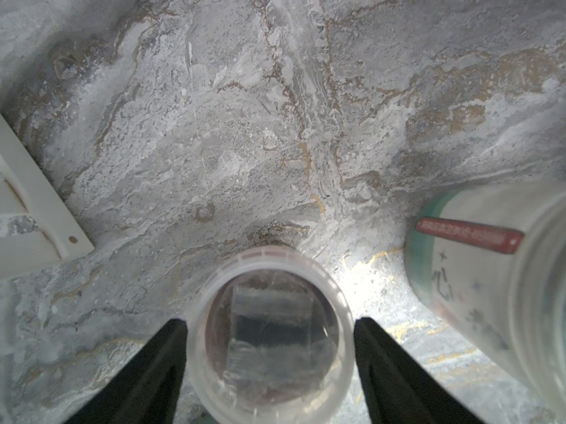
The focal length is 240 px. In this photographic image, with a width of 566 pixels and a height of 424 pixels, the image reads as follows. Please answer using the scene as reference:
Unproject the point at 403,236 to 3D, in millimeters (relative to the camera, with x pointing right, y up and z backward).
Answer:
(77, -14, -158)

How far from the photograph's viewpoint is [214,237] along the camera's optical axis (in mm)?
158

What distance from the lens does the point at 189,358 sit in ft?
0.343

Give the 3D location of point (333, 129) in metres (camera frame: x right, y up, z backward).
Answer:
(0.032, 0.051, -0.153)

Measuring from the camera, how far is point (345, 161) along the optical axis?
15.5 centimetres

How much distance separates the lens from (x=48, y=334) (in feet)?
0.530

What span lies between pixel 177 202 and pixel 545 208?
0.177 meters

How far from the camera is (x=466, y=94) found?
0.152 m

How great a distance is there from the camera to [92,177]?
0.155m

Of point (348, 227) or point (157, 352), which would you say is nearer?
point (157, 352)

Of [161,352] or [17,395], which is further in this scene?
[17,395]

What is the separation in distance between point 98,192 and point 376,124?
19.0 cm

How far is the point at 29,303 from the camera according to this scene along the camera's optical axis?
0.160 meters

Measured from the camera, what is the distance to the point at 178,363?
90 mm

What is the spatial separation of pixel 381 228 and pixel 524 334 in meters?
0.080

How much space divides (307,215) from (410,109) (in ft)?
0.298

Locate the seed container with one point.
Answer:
[271, 330]
